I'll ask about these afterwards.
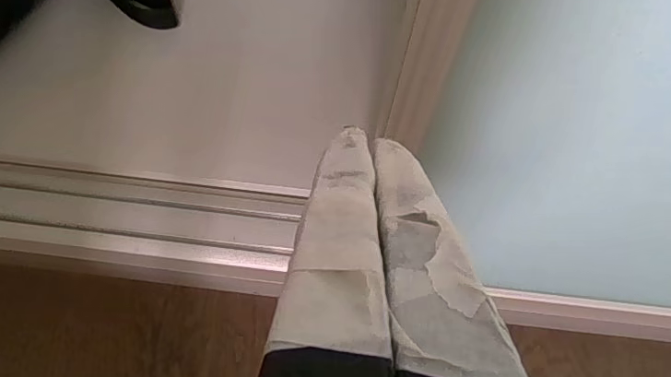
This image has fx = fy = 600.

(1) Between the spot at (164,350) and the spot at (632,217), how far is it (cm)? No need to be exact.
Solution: 50
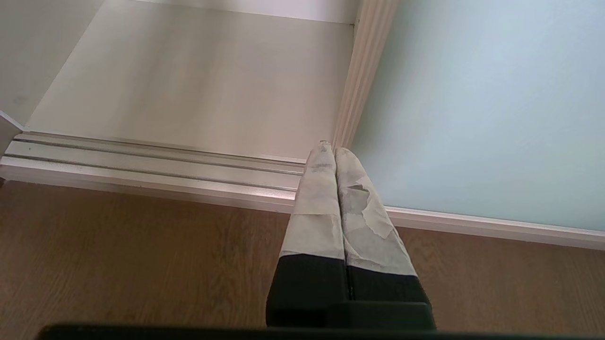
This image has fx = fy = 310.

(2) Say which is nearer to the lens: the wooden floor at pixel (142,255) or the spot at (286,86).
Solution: wooden floor at pixel (142,255)
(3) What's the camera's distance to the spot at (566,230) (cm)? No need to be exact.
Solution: 66
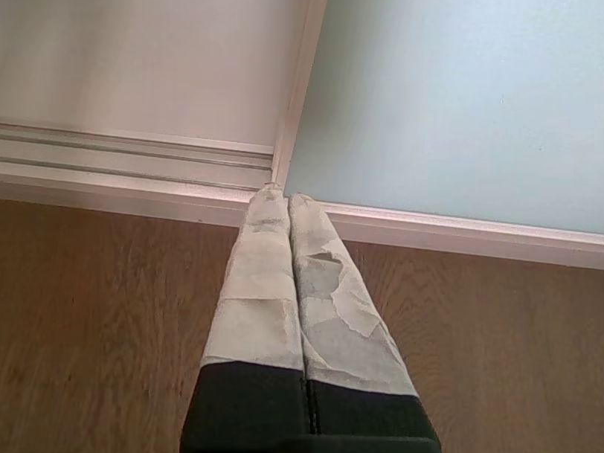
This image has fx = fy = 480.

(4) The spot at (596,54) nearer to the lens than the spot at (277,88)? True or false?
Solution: true
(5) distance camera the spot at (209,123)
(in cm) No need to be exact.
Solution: 76
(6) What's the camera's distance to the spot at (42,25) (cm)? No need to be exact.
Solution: 78
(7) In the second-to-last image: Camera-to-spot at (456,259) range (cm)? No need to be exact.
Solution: 70
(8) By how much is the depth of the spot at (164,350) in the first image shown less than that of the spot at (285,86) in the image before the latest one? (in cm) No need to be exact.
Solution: 12
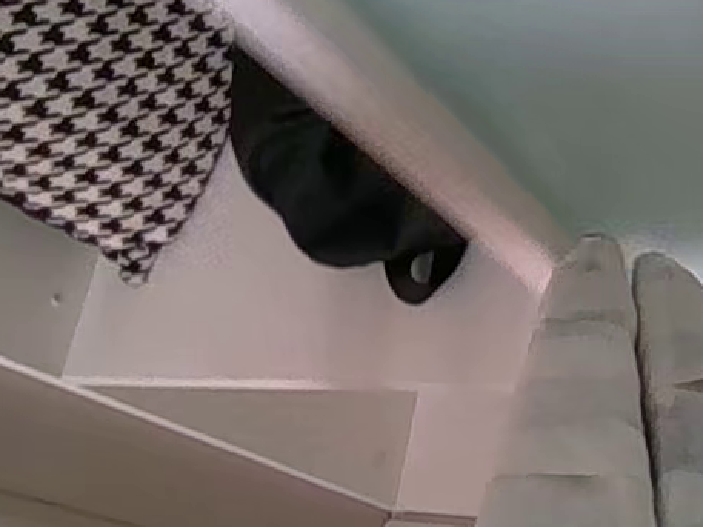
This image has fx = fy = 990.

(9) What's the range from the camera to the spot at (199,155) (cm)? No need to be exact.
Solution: 74
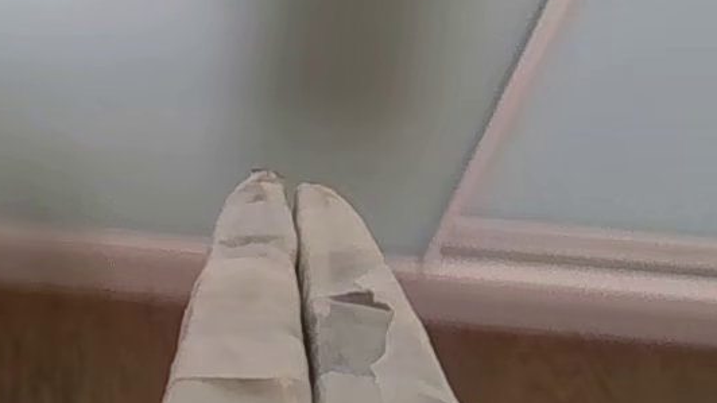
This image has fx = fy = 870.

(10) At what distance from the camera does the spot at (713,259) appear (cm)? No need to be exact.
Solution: 70
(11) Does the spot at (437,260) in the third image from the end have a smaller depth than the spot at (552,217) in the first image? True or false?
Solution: false
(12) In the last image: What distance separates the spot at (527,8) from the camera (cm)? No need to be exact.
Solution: 46
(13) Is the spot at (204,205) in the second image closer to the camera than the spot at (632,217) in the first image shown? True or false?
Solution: false
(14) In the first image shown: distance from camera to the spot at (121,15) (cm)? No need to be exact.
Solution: 76
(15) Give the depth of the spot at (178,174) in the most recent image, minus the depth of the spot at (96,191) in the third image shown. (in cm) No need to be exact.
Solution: -10
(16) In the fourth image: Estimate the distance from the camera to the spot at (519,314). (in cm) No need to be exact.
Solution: 57
